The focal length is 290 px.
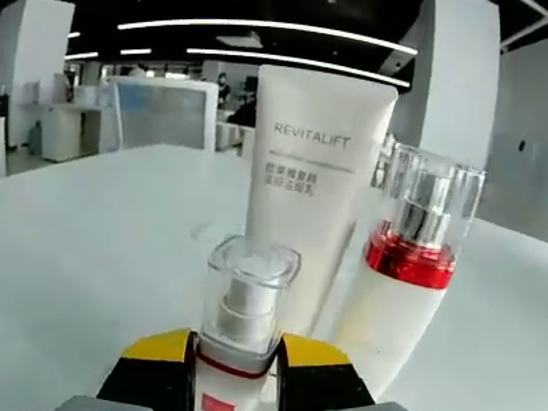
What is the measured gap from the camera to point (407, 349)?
0.336 feet

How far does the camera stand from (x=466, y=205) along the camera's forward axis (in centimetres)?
9.2

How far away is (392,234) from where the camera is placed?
10.8cm

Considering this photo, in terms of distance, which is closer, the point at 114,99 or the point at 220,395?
the point at 220,395

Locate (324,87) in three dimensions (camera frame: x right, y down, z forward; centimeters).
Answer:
(2.2, -4.7, 11.0)

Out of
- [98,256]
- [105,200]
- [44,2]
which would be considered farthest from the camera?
[44,2]

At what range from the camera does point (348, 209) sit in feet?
0.38

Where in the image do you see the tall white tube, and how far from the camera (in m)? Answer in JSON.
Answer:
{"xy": [315, 187], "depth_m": 0.115}

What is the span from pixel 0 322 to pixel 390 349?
256 millimetres

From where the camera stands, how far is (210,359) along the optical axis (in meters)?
0.09

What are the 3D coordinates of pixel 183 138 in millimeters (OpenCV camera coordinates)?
(-346, -262, 1067)

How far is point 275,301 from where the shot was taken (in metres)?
0.09

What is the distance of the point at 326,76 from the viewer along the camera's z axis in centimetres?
10.9

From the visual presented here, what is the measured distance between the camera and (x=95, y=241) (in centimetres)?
28.5

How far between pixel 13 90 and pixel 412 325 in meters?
4.74

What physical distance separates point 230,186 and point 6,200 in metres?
0.43

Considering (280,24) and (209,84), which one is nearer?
(209,84)

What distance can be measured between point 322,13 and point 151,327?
15.525ft
